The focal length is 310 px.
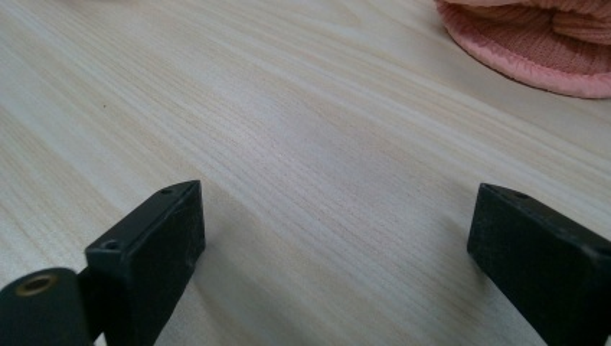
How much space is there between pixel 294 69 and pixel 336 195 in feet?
0.20

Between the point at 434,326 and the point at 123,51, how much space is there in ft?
0.55

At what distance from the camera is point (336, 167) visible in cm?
11.5

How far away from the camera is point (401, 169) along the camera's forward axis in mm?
115

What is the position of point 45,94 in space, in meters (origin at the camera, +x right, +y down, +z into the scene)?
(-0.110, -0.033, 0.132)

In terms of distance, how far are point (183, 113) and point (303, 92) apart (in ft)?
0.16

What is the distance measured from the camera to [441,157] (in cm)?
11.7

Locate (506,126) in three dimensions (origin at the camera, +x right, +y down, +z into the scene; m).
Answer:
(0.080, -0.018, 0.123)

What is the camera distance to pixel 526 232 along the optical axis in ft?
0.23

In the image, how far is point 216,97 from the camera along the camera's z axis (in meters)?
0.13

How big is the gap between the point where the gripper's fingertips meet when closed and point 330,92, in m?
0.04

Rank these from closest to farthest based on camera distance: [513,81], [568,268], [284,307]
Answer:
[568,268] < [284,307] < [513,81]

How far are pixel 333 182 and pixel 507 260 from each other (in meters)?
0.06

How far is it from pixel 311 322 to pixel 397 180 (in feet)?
0.18

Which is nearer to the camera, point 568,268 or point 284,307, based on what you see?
point 568,268

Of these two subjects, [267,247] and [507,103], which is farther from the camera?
[507,103]

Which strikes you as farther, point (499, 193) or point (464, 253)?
point (464, 253)

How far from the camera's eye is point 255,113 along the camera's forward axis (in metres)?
0.13

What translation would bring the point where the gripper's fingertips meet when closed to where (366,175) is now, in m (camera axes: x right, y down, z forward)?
(0.013, -0.006, 0.001)

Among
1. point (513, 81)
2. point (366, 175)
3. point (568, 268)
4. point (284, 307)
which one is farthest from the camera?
point (513, 81)

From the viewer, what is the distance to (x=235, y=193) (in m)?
0.11

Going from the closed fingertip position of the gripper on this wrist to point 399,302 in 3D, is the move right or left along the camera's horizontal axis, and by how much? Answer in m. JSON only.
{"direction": "right", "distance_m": 0.019}

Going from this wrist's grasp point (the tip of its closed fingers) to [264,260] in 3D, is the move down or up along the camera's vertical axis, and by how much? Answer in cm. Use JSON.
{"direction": "down", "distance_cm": 2.1}

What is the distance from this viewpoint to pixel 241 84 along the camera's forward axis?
13.4 cm

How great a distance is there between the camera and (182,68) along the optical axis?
0.455 ft

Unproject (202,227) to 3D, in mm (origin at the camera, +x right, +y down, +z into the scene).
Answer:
(-30, 16, 92)

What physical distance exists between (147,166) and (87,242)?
3.2 centimetres
